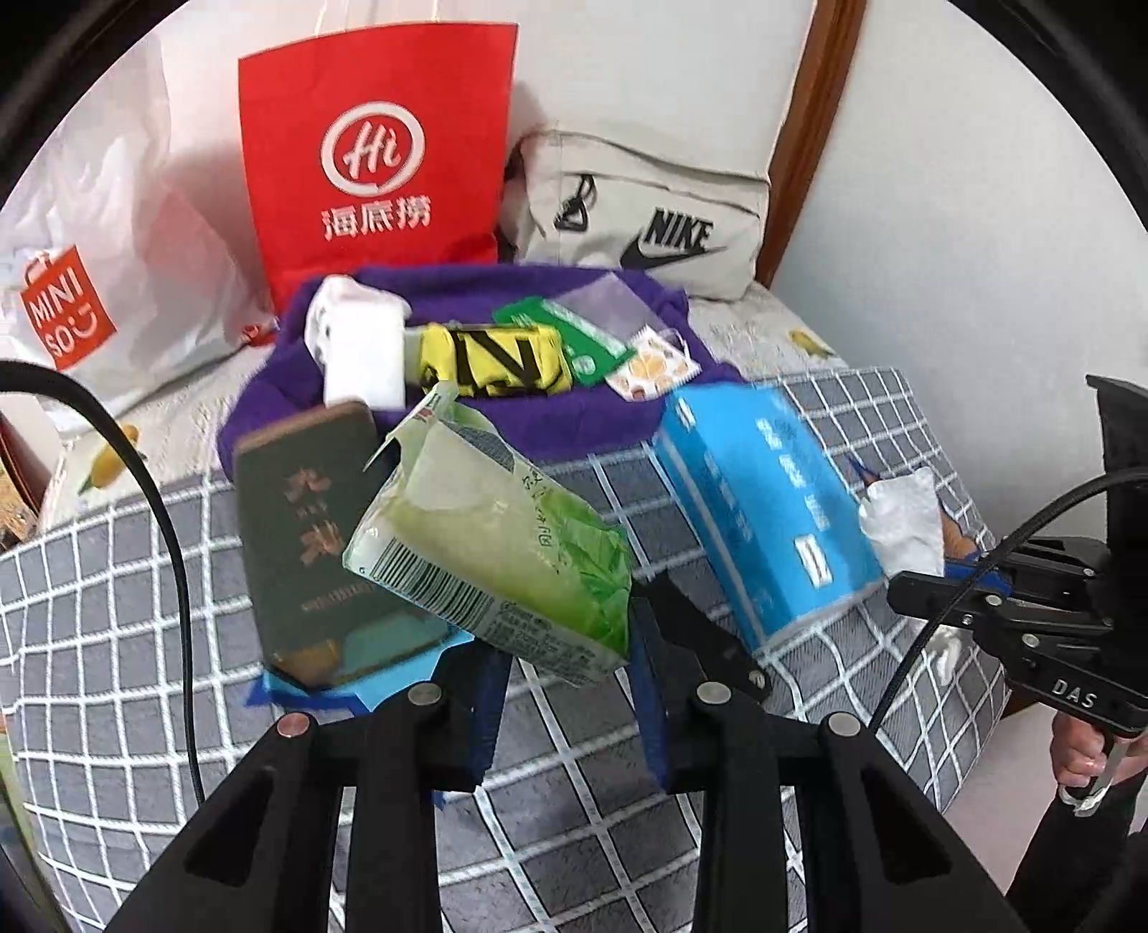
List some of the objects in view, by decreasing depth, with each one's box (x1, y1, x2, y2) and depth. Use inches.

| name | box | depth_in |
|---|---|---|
| white Nike bag | [502, 127, 768, 300] | 14.1 |
| green packet | [492, 297, 635, 386] | 13.1 |
| yellow black packet | [418, 324, 573, 398] | 11.3 |
| blue tissue pack | [654, 384, 883, 654] | 8.1 |
| blue tissue pack | [245, 629, 473, 716] | 7.0 |
| dark green book | [235, 401, 453, 690] | 6.6 |
| green packet | [343, 382, 633, 685] | 3.4 |

